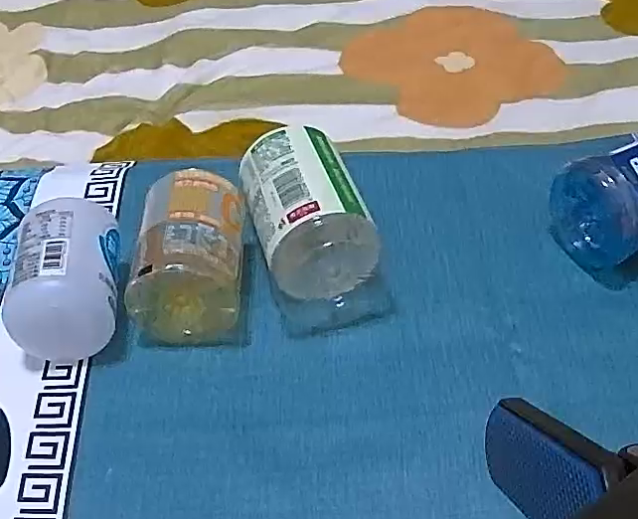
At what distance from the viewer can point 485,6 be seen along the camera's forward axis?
1.014 metres

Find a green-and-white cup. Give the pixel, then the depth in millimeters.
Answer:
[310,212], 375 millimeters

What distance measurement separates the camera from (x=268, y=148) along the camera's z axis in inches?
16.45

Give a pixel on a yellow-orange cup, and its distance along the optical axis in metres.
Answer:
(186,257), 0.364 metres

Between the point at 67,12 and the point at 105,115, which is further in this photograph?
the point at 67,12

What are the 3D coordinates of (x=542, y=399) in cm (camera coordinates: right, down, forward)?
(11.6, 7.2, 36.6)

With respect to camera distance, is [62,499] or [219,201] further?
[219,201]

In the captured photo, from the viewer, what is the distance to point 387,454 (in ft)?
1.141

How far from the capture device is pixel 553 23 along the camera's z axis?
0.985 metres

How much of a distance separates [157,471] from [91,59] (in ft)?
2.565

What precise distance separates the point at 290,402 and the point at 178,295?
0.078 metres

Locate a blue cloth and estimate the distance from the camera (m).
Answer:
(283, 445), 0.352 m

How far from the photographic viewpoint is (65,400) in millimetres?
368

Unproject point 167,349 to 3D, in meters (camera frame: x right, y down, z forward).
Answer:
(-0.081, 0.049, 0.391)

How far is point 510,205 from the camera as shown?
46.7cm

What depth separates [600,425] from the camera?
1.160 ft

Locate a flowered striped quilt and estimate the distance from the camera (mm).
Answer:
(263, 28), 982 mm

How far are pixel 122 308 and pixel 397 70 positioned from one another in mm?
607

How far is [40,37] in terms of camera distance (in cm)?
102.2

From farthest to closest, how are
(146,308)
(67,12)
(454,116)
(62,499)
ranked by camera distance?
(67,12) > (454,116) > (146,308) > (62,499)

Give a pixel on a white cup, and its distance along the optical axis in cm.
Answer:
(62, 273), 35.4 cm

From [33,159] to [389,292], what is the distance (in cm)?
57.0
